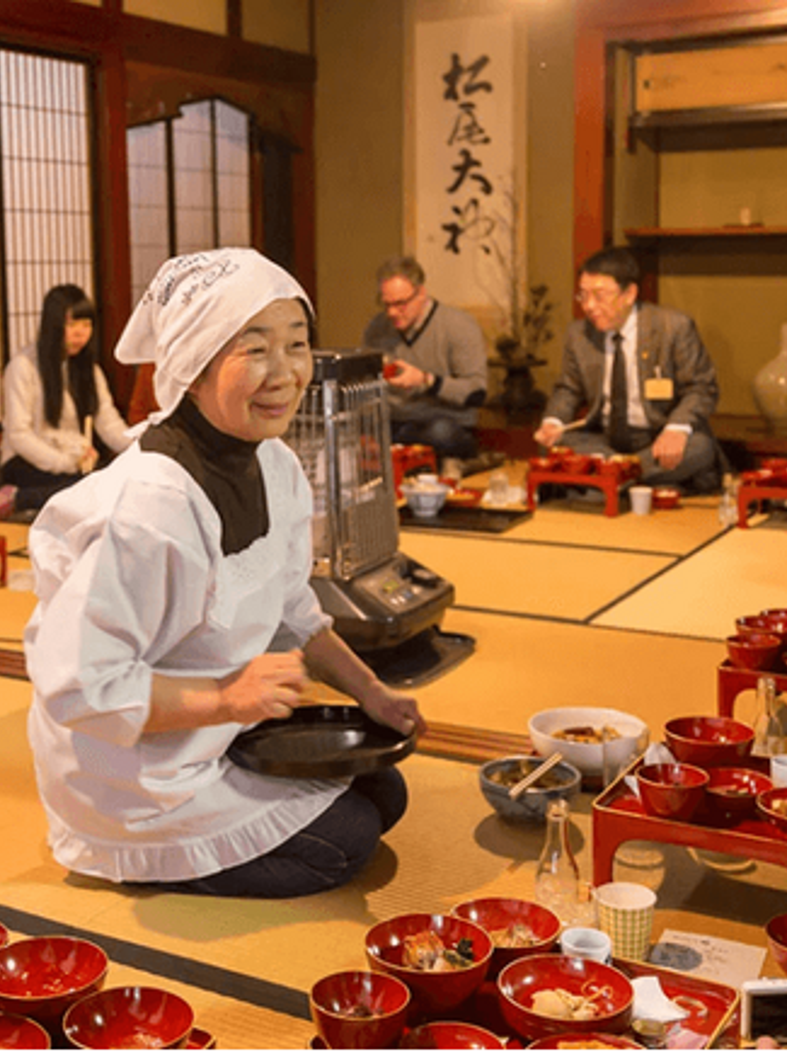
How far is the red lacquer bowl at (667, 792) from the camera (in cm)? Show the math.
Edge pixels: (636, 780), (708, 780)
Actual size ≈ 12.4 cm
Size in pixels = 708 − 636 = 72 px
Focal length ≈ 1540 px
Distance = focal length × actual size / size in pixels = 1540 × 12.4 / 72 = 265.2 cm
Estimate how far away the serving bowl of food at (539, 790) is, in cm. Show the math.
Edge pixels: (478, 787), (581, 787)
Actual size ≈ 20.6 cm
Size in pixels = 581 − 478 = 103 px
Distance = focal length × actual size / size in pixels = 1540 × 20.6 / 103 = 308.0 cm
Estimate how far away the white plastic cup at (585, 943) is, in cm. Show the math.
Edge pixels: (560, 936), (612, 949)
Actual size ≈ 7.8 cm
Size in pixels = √((612 − 560)² + (949 − 936)²) = 54 px
Distance = focal length × actual size / size in pixels = 1540 × 7.8 / 54 = 222.4 cm
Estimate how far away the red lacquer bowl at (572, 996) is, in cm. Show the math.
Edge pixels: (497, 1000), (632, 988)
Actual size ≈ 18.2 cm
Size in pixels = √((632 − 497)² + (1000 − 988)²) = 136 px
Distance = focal length × actual size / size in pixels = 1540 × 18.2 / 136 = 206.1 cm
